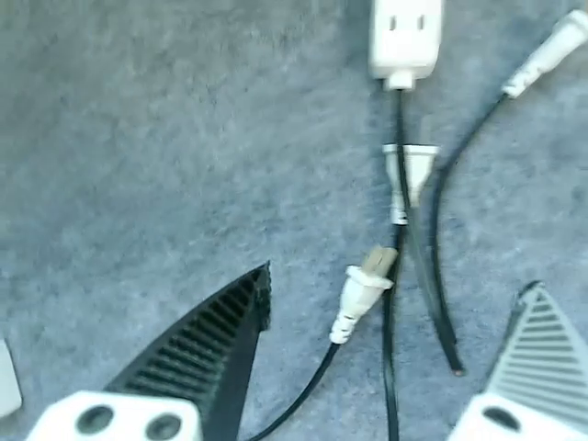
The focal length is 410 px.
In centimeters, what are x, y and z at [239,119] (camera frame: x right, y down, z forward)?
(-3.0, -5.8, 23.5)

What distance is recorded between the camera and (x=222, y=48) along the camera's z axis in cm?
23.5

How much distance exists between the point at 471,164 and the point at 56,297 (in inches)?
10.02

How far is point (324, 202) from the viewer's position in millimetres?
226

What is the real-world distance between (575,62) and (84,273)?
294 mm

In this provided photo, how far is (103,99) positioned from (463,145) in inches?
8.08

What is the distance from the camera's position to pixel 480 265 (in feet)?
0.689

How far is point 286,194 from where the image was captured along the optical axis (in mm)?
230

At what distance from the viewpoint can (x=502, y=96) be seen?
0.688 feet

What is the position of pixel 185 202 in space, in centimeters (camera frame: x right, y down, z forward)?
(-6.2, -1.2, 24.2)

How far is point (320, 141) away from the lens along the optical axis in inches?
8.93

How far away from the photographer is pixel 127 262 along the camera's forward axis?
9.82 inches

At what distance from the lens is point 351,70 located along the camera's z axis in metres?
0.224

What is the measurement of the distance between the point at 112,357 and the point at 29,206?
109mm

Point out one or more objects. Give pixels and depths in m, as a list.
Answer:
- loose plug [367,285]: 0.204 m
